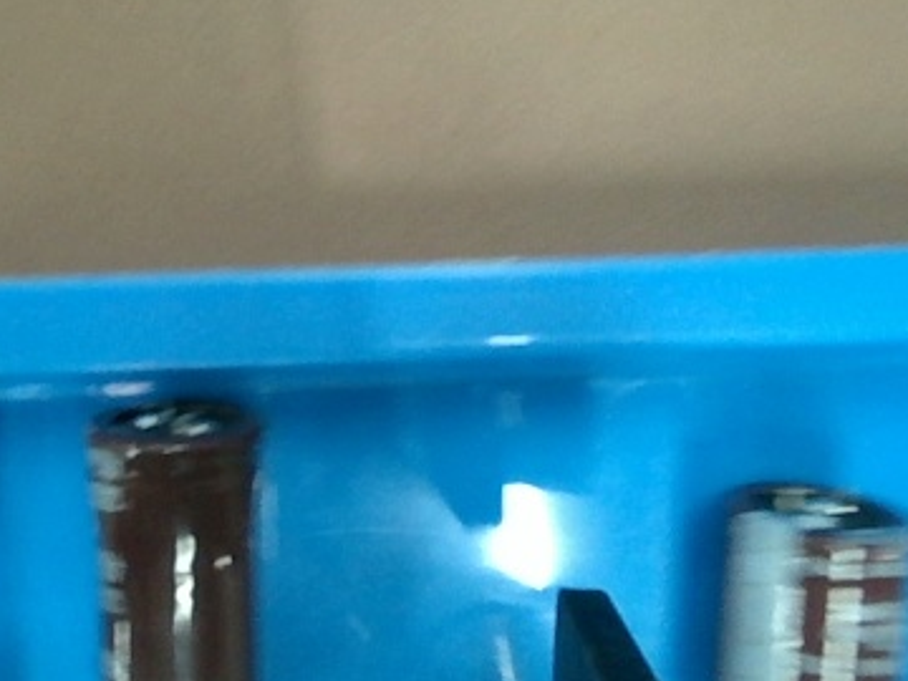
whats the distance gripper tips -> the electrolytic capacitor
1.0 in.
